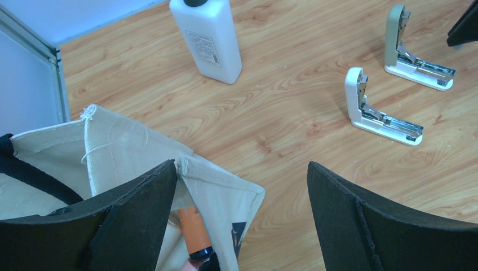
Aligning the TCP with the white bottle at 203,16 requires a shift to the left.
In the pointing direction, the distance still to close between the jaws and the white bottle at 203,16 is 24.0 centimetres.
